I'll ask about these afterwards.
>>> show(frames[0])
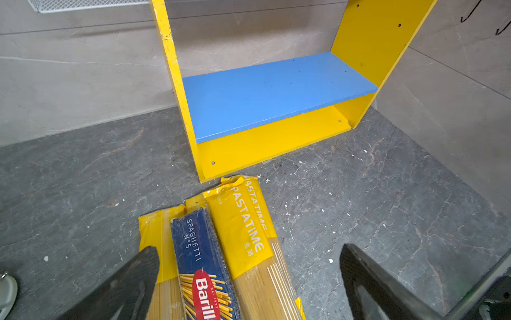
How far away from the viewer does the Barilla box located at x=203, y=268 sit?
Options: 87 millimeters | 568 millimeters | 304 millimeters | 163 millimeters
304 millimeters
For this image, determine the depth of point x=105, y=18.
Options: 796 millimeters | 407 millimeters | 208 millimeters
407 millimeters
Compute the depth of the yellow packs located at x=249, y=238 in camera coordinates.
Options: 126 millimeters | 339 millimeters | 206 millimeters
339 millimeters
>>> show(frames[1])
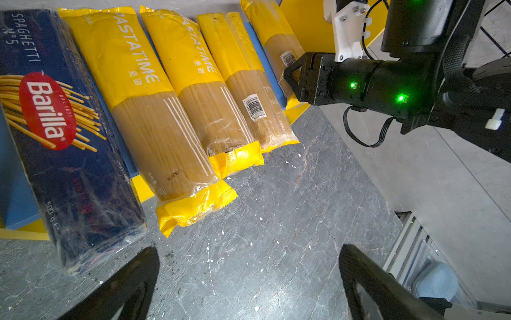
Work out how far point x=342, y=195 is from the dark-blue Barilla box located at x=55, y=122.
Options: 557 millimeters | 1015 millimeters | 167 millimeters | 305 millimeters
557 millimeters
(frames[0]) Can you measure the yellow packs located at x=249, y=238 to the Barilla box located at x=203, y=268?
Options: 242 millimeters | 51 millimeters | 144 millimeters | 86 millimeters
86 millimeters
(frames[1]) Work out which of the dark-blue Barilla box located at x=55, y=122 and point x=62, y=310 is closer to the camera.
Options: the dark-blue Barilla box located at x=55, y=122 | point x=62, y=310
the dark-blue Barilla box located at x=55, y=122
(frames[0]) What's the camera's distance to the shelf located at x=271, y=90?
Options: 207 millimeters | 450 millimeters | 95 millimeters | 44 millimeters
450 millimeters
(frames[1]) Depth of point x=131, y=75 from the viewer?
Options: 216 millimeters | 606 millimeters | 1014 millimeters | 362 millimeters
216 millimeters
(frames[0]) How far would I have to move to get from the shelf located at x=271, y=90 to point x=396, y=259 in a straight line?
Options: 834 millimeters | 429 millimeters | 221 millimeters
429 millimeters
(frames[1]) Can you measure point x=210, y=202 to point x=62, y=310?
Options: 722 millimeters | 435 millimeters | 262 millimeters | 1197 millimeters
262 millimeters
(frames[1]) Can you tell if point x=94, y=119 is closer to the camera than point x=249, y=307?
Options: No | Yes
Yes
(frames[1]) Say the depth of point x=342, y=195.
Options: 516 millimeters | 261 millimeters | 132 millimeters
516 millimeters
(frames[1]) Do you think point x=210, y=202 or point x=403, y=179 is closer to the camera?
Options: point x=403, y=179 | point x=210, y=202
point x=210, y=202
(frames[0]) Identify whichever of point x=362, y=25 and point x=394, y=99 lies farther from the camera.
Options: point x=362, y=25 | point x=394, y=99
point x=394, y=99
